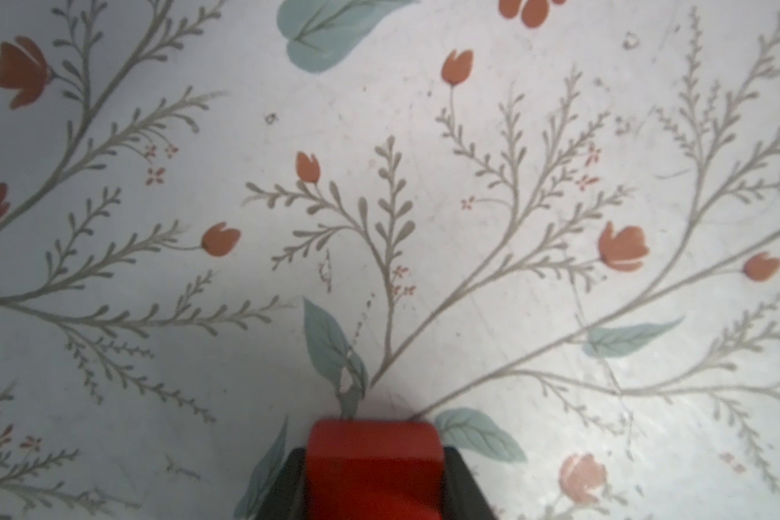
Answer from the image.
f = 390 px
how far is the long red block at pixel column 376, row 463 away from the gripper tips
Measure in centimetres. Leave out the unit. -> 1.6
